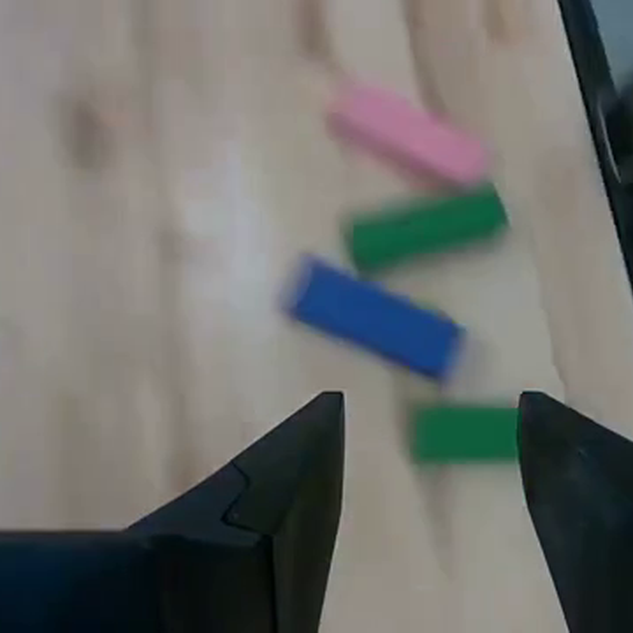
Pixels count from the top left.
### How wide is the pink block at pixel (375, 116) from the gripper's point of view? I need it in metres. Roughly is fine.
0.03 m

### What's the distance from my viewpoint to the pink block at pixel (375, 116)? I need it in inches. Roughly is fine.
11 in

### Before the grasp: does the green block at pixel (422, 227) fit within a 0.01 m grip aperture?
Nope

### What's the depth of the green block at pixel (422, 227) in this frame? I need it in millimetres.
260 mm

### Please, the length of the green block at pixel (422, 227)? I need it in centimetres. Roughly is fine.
8 cm

